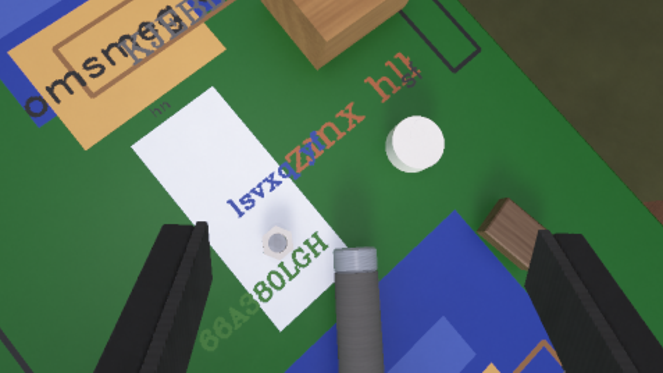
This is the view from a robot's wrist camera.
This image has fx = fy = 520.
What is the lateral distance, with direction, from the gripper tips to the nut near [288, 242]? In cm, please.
left 2.5 cm
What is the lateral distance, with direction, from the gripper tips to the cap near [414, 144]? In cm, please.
right 3.2 cm
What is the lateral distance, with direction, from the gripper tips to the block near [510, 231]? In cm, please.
right 7.5 cm
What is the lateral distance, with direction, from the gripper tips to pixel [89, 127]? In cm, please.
left 11.4 cm
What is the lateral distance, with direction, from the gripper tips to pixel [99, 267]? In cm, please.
left 10.4 cm
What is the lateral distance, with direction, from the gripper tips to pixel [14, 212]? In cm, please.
left 14.0 cm
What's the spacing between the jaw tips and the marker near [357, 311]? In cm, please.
~12.7 cm
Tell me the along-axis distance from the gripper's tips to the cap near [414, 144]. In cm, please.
~13.3 cm
